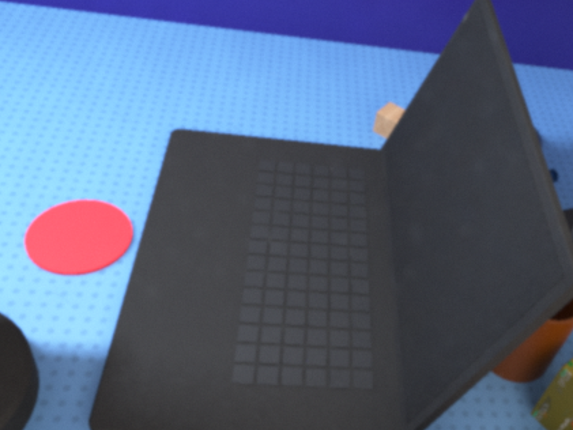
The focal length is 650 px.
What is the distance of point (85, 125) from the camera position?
73.8cm

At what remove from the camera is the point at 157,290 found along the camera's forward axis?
57.7 cm

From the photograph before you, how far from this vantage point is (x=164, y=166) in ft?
2.247

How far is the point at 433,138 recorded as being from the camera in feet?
1.954

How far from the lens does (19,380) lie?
48.9 centimetres

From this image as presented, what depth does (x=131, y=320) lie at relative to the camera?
0.555 m

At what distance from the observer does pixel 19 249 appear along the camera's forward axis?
0.615 meters

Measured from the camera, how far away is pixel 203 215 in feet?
2.104
